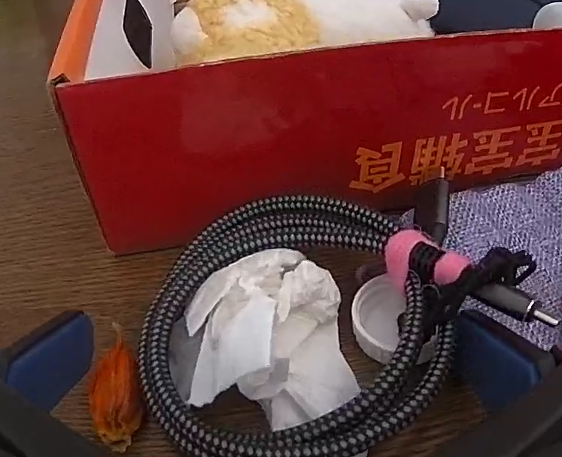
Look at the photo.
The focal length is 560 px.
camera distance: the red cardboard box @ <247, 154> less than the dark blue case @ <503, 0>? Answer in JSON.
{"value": true}
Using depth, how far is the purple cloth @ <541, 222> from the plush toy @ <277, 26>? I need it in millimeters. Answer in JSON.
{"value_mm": 122}
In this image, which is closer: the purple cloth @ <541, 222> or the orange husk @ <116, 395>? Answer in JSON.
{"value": "orange husk"}
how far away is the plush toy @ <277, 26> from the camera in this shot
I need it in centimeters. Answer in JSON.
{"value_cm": 20.6}
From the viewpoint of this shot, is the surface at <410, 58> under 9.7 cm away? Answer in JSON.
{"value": false}
